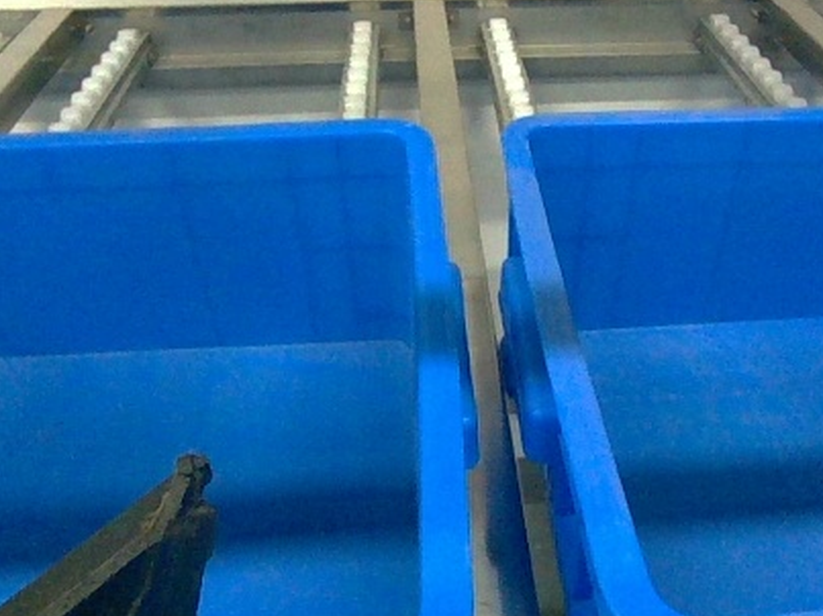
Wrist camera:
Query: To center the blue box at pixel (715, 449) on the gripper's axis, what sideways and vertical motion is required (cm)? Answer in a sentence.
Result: The in-plane displacement from the gripper axis to the blue box at pixel (715, 449) amounts to 13.0 cm to the right and 24.0 cm down.
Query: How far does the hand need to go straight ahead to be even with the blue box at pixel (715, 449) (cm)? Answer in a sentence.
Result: For the fingertips to be even with the blue box at pixel (715, 449), the arm must advance 30.6 cm.
